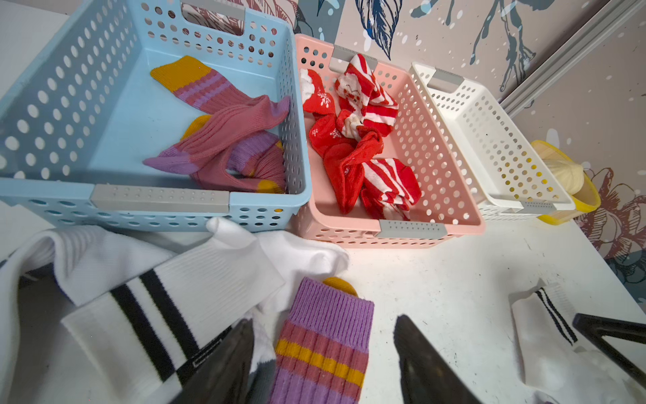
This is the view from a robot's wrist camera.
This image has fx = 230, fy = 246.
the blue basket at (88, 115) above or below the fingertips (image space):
above
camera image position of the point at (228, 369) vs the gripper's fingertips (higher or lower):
lower
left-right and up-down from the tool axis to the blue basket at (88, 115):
left: 22.7 centimeters, up: 5.5 centimeters
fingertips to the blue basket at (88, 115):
28.9 centimeters
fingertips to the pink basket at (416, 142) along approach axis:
30.0 centimeters
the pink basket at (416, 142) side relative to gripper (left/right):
right
